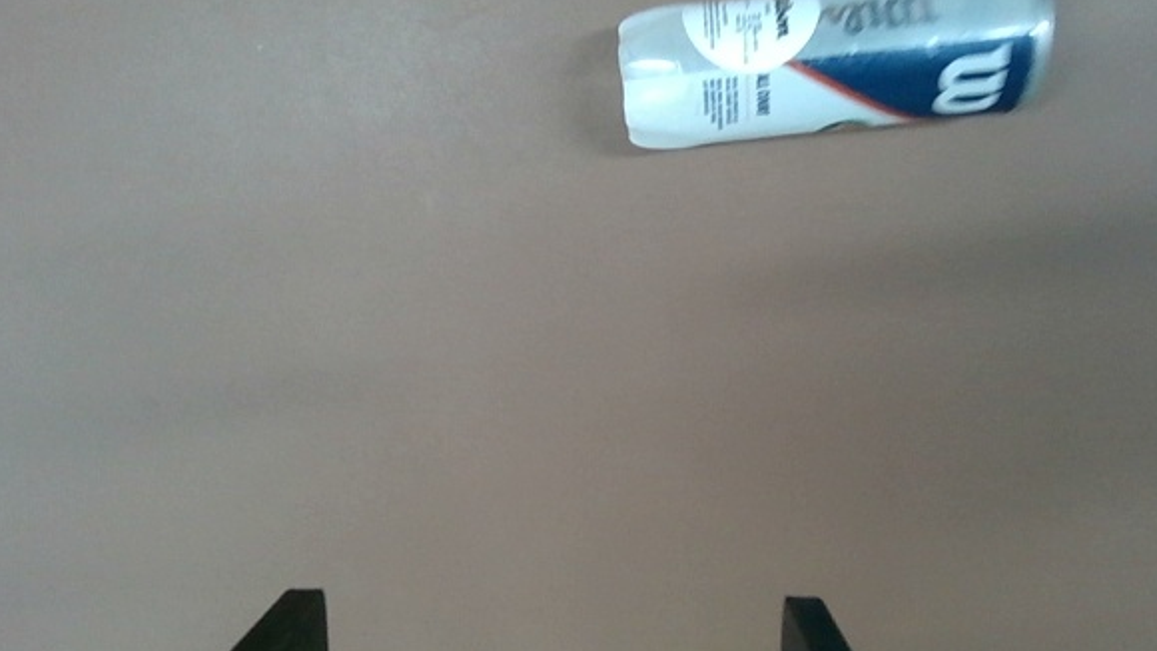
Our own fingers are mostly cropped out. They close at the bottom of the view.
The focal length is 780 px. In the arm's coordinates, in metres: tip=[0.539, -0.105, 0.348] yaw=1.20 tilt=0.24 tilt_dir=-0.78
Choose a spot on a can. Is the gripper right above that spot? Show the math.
Can: at (920, 48)
Going straight down, the gripper lands at: (641, 276)
Offset right in the picture ≈ 0.143 m
Offset up in the picture ≈ 0.133 m
Picture right, in the arm's axes = (cos(yaw), sin(yaw)) = (cos(1.20), sin(1.20)) = (0.362, 0.932)
Picture up, in the arm's axes = (-sin(yaw), cos(yaw)) = (-0.932, 0.362)
Move = offset right × picture right + offset up × picture up = 0.143 × (0.362, 0.932) + 0.133 × (-0.932, 0.362) = (-0.072, 0.181) m
New position = tip + move = (0.539, -0.105) + (-0.072, 0.181) = (0.467, 0.076) m
Length of the move = √((-0.072)² + 0.181²) = 0.195 m
Lined up (within 0.02 m)? 0.195 ≥ 0.02, so no
